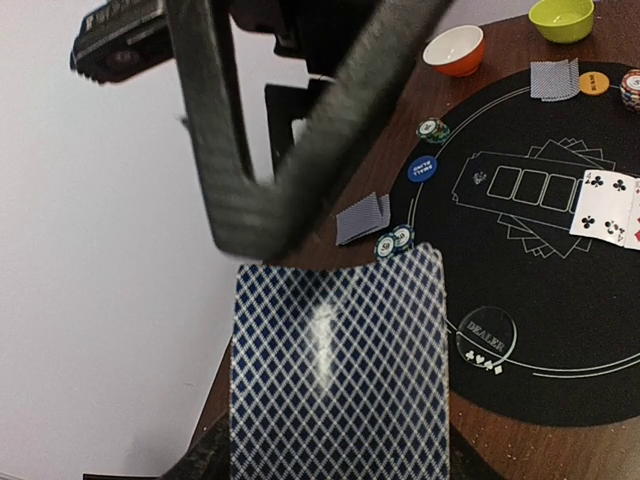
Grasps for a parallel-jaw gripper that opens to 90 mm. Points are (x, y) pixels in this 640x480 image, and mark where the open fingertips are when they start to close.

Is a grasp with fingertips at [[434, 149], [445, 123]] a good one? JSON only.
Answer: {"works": true}

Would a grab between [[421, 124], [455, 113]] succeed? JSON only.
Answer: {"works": false, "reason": "misses"}

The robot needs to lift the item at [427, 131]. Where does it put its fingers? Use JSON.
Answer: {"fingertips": [[418, 147], [453, 123]]}

